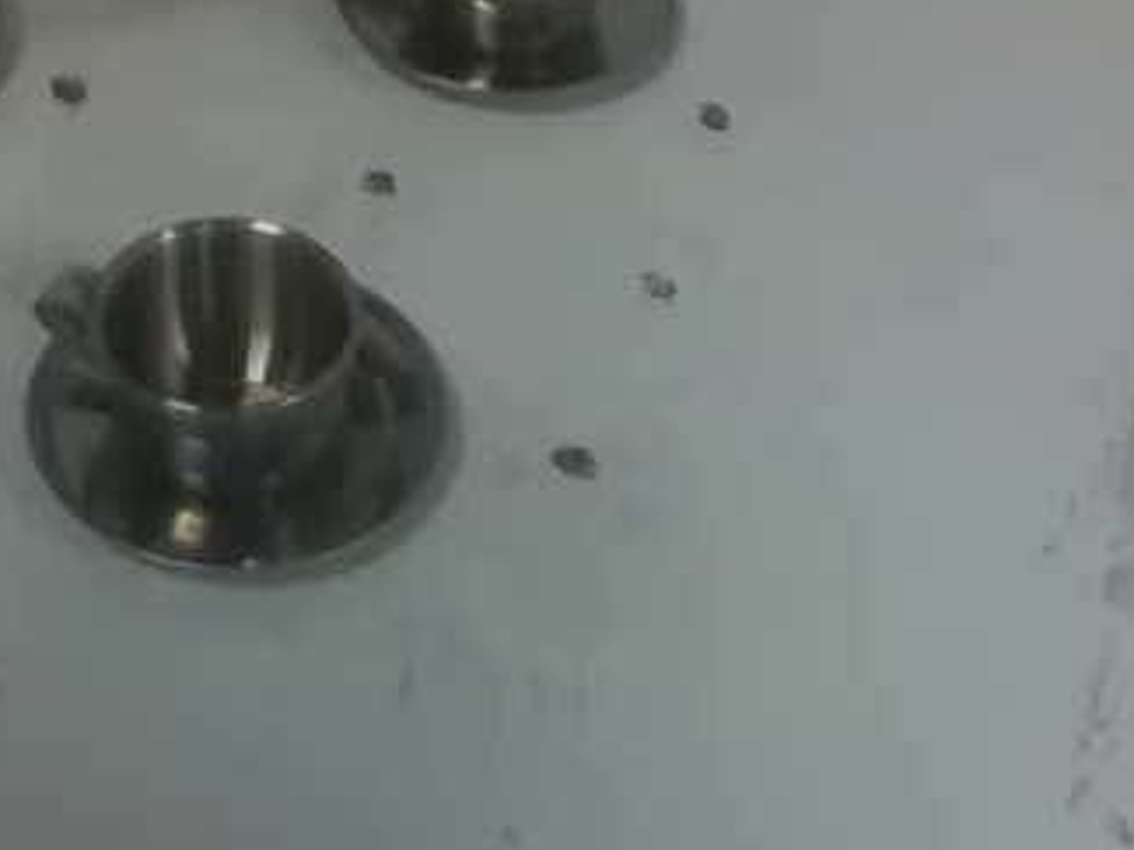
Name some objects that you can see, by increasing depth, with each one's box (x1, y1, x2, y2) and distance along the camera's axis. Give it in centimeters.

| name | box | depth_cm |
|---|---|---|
| metal cup | [35, 217, 364, 486] | 46.8 |
| metal saucer | [24, 294, 458, 581] | 47.4 |

